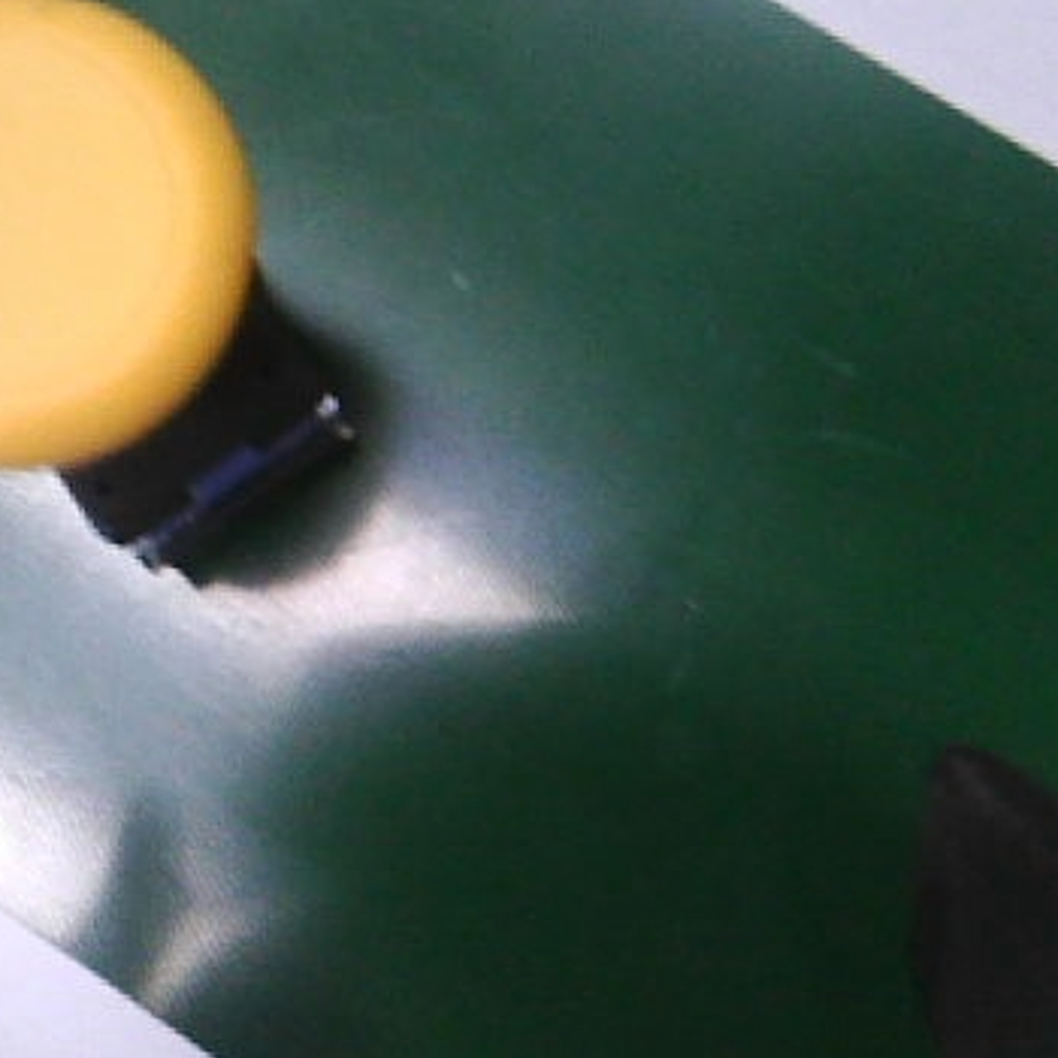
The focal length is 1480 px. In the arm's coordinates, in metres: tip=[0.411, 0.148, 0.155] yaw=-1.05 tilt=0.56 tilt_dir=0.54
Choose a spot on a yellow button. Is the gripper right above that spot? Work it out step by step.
Yellow button: pixel (13, 191)
Where the gripper would land: (449, 844)
Offset right in the picture ≈ -0.028 m
Offset up in the picture ≈ 0.048 m
Picture right, in the arm's axes = (cos(yaw), sin(yaw)) = (cos(-1.05), sin(-1.05)) = (0.498, -0.867)
Picture up, in the arm's axes = (-sin(yaw), cos(yaw)) = (0.867, 0.498)
Move = offset right × picture right + offset up × picture up = -0.028 × (0.498, -0.867) + 0.048 × (0.867, 0.498) = (0.028, 0.048) m
Goal = tip + move = (0.411, 0.148) + (0.028, 0.048) = (0.439, 0.196) m
Length of the move = √(0.028² + 0.048²) = 0.056 m
Lined up (within 0.02 m)? 0.056 ≥ 0.02, so no
